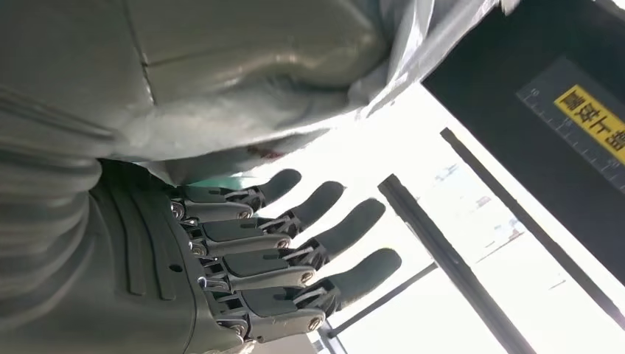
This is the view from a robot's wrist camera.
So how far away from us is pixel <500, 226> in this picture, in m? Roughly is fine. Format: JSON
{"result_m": 2.5}
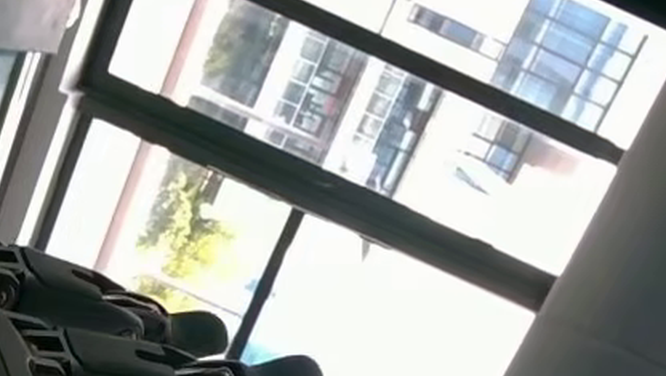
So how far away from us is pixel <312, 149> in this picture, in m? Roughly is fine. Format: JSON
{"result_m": 3.0}
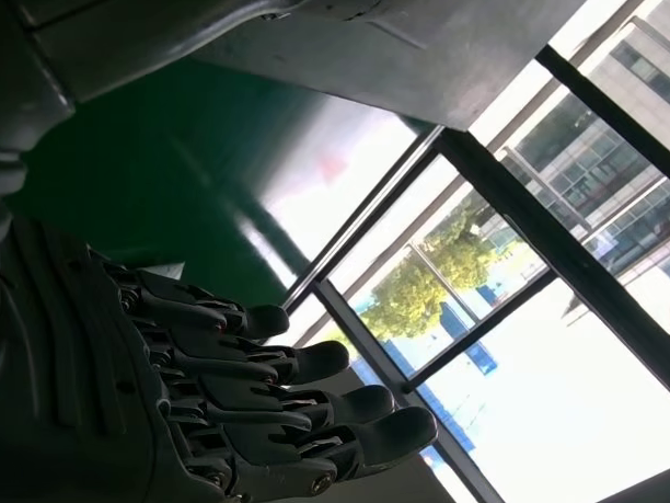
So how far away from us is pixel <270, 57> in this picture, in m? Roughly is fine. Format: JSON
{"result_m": 0.4}
